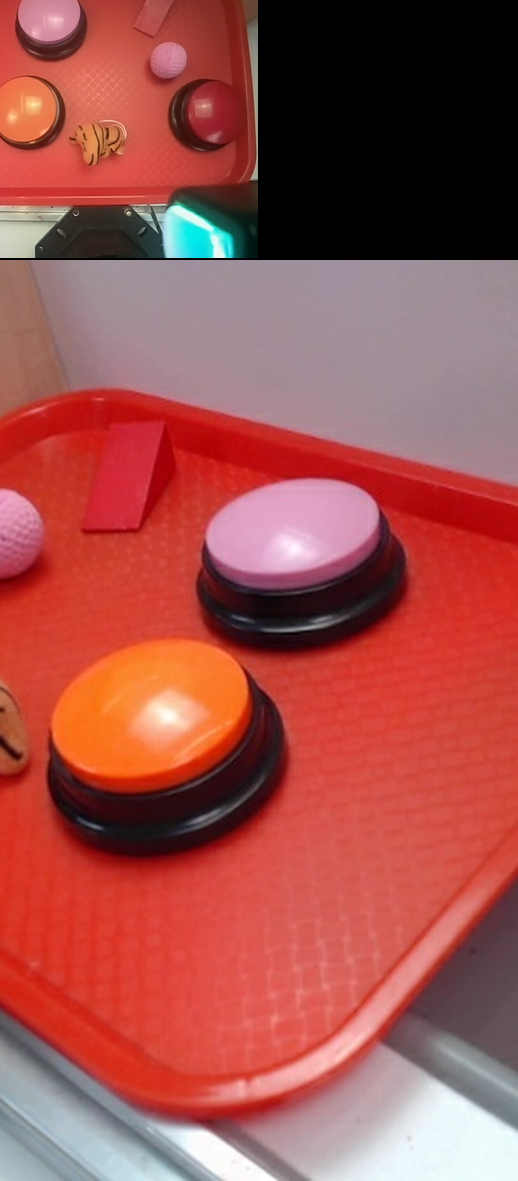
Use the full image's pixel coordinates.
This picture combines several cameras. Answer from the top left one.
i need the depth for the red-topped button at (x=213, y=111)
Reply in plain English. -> The camera is 28.1 cm from the red-topped button at (x=213, y=111).
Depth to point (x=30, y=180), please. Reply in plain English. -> I'd estimate 26.5 cm.
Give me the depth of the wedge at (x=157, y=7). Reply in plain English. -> 30.3 cm or so.
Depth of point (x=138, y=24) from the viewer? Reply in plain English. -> Roughly 30.6 cm.
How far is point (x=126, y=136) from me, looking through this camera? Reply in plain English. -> I'd say 29.5 cm.
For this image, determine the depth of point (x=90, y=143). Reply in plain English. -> I'd say 24.1 cm.
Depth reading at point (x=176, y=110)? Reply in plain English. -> It's about 29.4 cm away.
